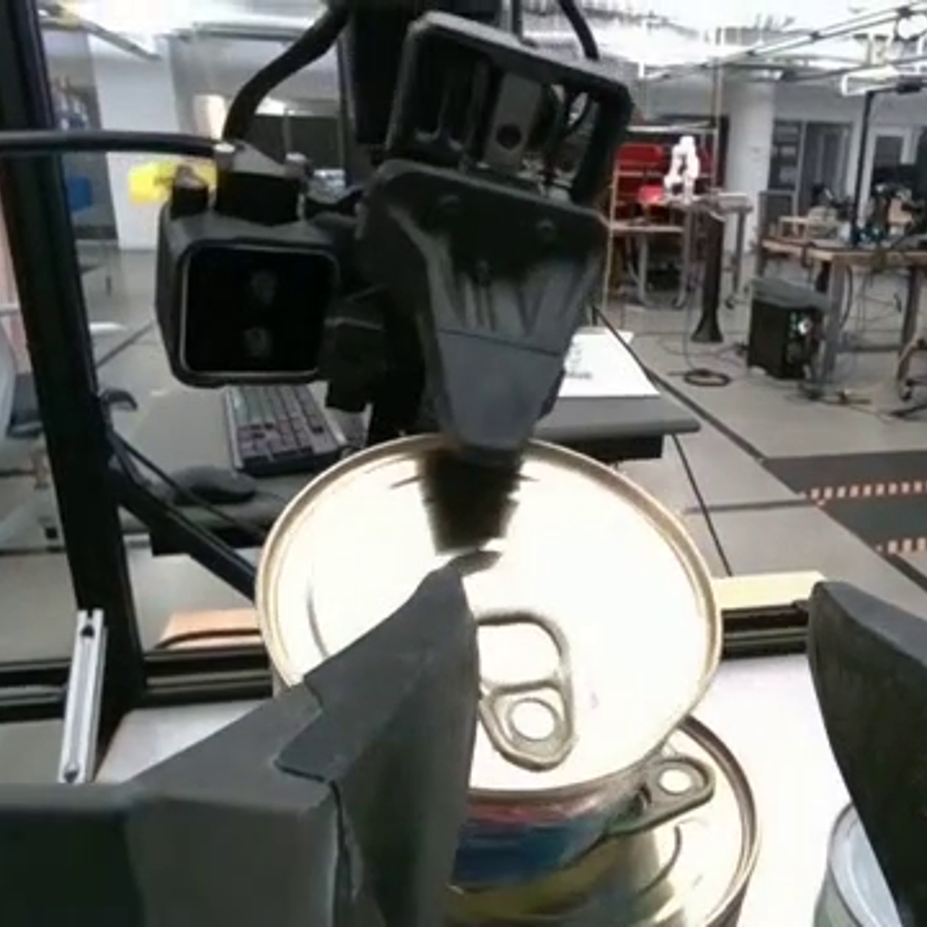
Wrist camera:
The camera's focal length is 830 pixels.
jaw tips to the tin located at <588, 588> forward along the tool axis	5.3 cm.
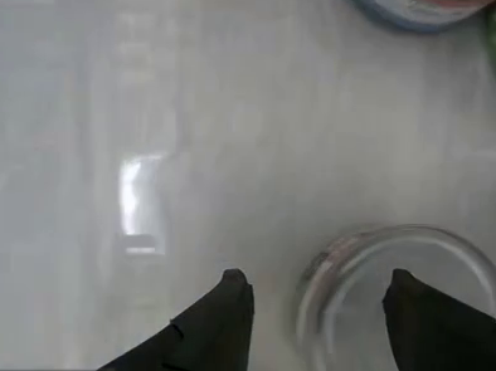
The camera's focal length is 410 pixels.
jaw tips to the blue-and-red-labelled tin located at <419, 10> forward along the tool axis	9.0 cm.
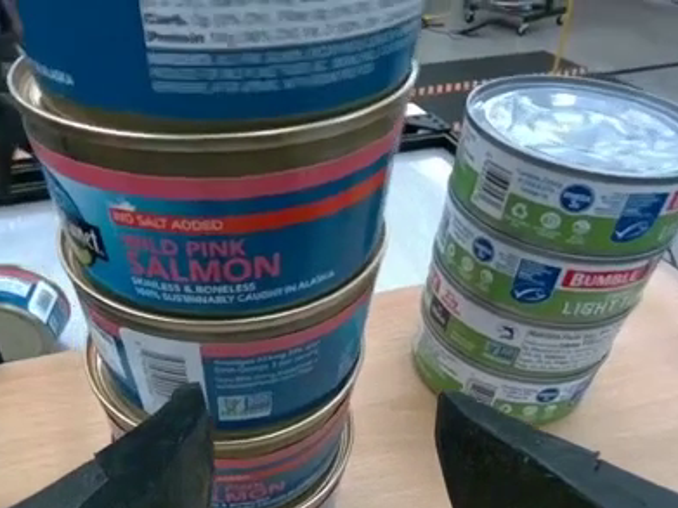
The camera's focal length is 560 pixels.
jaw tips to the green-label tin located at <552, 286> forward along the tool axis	9.3 cm.
